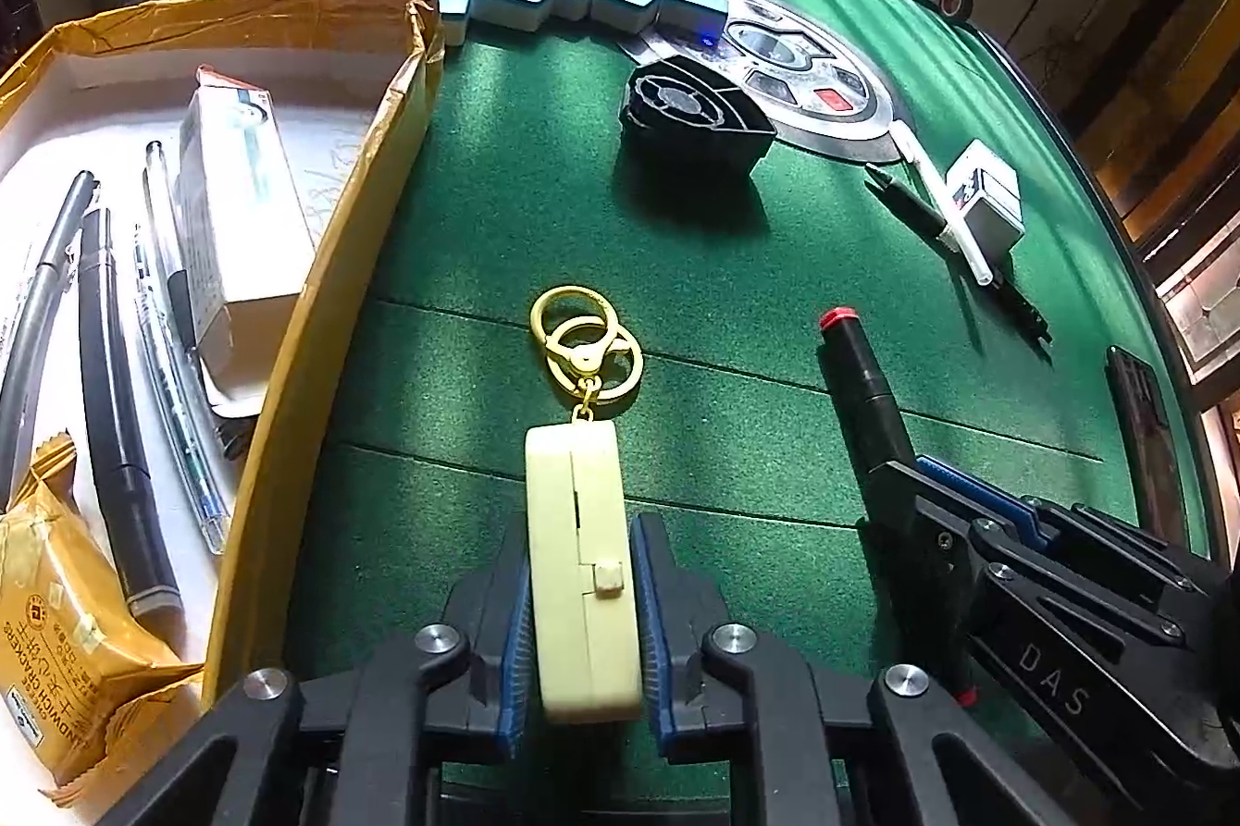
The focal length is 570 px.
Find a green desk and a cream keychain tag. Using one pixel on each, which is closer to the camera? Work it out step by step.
Green desk: at (749, 274), depth ≈ 21.0 cm
Cream keychain tag: at (580, 561), depth ≈ 9.8 cm
Comparison: 9.8 < 21.0
Closer: cream keychain tag
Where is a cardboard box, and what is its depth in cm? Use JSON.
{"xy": [316, 293], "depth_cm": 11.1}
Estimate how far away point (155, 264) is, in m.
0.15
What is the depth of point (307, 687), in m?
0.07
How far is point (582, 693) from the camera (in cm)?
8.8
